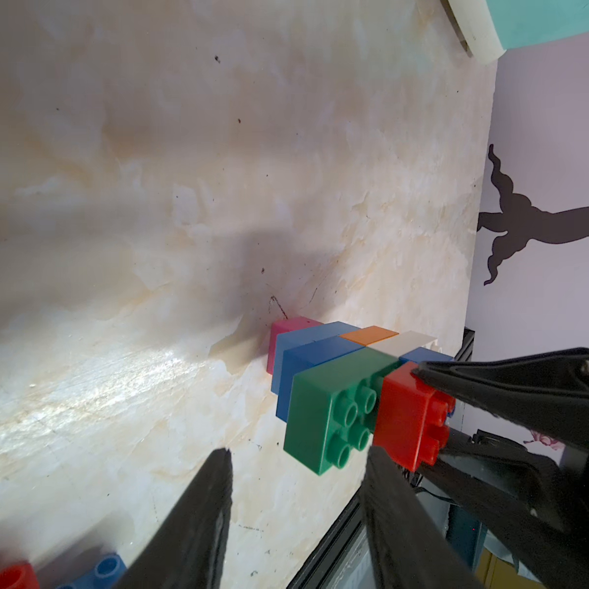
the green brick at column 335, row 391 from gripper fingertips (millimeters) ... 35
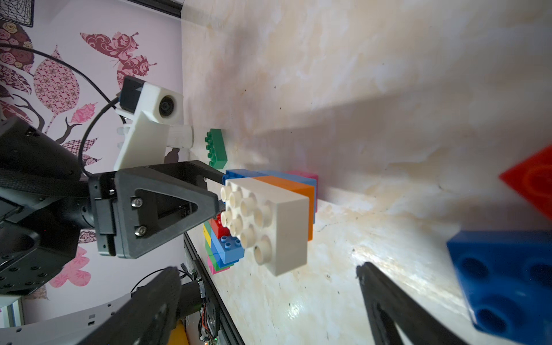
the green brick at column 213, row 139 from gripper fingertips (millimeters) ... 303
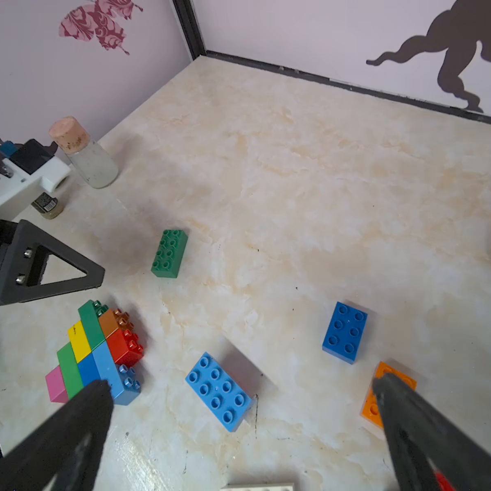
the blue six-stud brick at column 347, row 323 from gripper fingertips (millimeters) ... 230
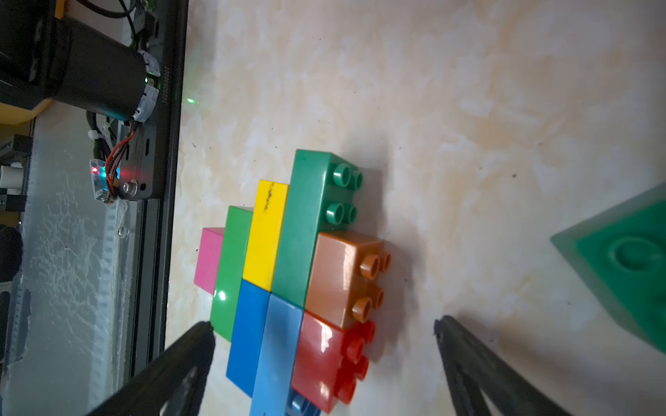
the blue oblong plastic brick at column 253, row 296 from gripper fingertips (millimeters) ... 38
